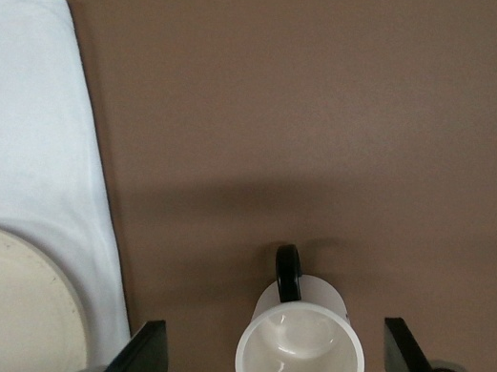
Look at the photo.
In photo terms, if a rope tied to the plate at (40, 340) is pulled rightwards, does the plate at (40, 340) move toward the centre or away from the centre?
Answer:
toward the centre
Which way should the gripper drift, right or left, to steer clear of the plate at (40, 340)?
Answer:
right
